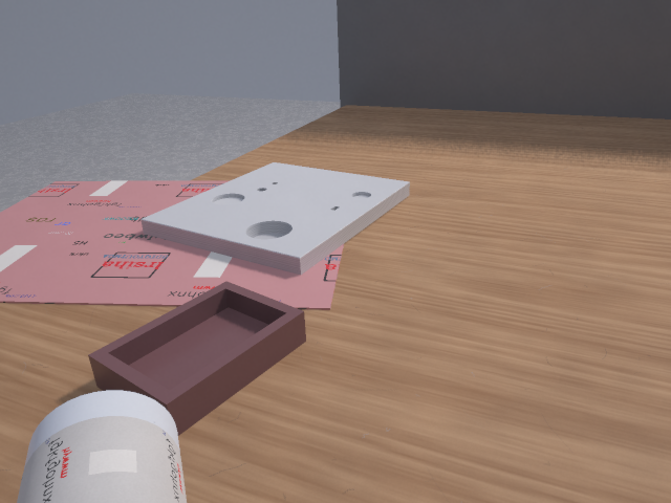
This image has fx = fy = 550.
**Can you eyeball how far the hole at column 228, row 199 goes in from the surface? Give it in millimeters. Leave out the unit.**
4

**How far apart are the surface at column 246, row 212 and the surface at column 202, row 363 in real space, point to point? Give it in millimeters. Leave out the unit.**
202

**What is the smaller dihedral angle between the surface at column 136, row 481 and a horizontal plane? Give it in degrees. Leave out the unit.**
33

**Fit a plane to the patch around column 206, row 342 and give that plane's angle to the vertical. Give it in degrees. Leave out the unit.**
90

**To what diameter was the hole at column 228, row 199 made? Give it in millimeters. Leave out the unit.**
31

